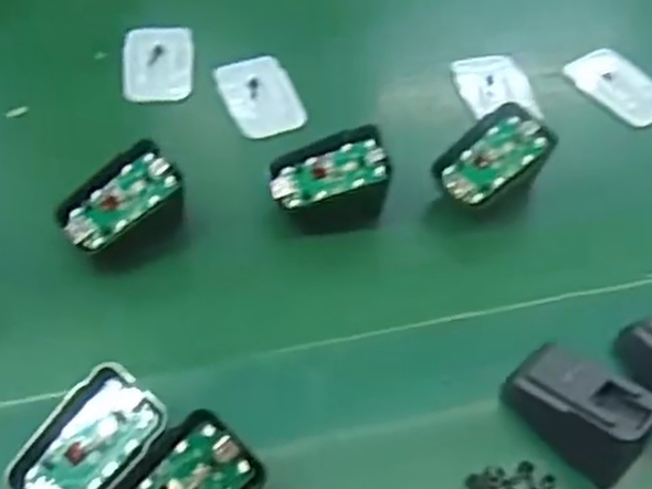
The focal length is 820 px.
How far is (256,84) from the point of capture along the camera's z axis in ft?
1.76

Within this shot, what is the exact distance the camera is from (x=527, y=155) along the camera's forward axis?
1.576 ft

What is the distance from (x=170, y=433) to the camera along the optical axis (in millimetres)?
354

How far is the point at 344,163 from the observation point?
1.541 ft

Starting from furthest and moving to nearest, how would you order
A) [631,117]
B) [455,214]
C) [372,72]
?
[372,72] → [631,117] → [455,214]

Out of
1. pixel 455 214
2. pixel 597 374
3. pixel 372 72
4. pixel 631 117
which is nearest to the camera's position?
pixel 597 374

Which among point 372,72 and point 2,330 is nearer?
point 2,330

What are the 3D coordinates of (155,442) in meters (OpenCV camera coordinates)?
(-0.074, 0.085, 0.353)

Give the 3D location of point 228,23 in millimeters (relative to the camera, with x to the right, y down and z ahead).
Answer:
(-86, -195, 725)

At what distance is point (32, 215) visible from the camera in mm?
533

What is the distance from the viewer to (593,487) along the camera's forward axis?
1.295ft

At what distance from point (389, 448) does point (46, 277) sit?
0.26 m

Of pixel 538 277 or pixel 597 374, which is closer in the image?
pixel 597 374

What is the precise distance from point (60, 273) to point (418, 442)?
26.9cm

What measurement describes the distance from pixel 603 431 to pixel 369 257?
197 millimetres

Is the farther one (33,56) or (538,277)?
(33,56)

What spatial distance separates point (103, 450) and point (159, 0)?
43.9 centimetres

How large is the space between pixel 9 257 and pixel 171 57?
16.9 centimetres

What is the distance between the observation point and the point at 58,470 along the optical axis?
35.6cm

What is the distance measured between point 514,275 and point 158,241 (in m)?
0.22

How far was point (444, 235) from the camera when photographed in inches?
19.88

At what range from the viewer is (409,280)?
0.53 m

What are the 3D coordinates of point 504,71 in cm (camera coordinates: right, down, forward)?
(12.1, -11.8, 56.1)
